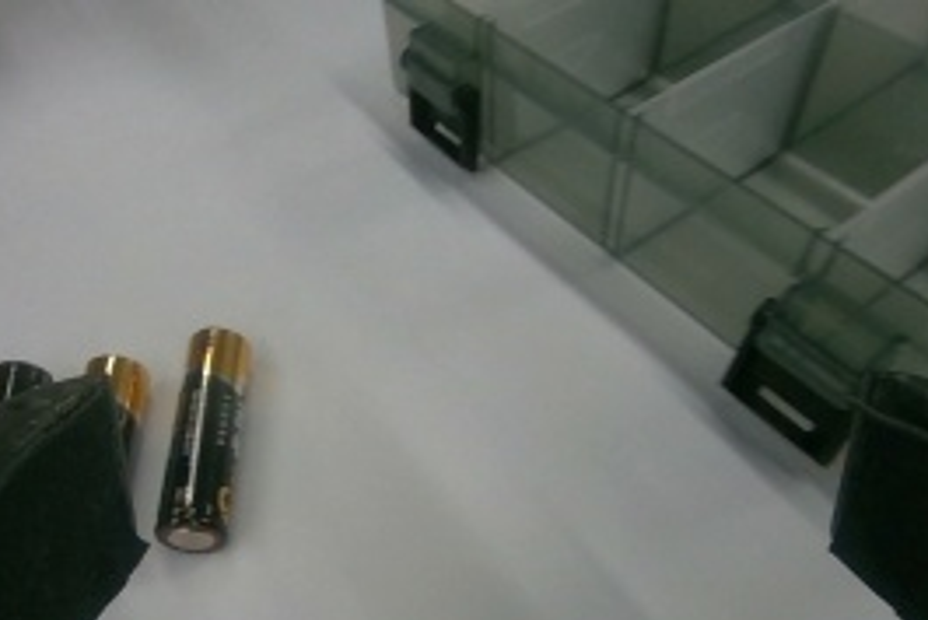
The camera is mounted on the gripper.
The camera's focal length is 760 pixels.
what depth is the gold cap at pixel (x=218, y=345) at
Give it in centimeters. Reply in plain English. From where the picture was taken, the gold cap at pixel (x=218, y=345) is about 16.8 centimeters away.
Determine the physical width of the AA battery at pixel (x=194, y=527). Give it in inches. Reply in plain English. The AA battery at pixel (x=194, y=527) measures 0.5 inches across.
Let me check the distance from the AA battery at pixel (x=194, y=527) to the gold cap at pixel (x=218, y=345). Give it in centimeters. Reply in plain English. The Euclidean distance from the AA battery at pixel (x=194, y=527) to the gold cap at pixel (x=218, y=345) measures 4.3 centimeters.
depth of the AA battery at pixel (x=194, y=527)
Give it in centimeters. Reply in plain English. From the lens, the AA battery at pixel (x=194, y=527) is about 14.7 centimeters away.
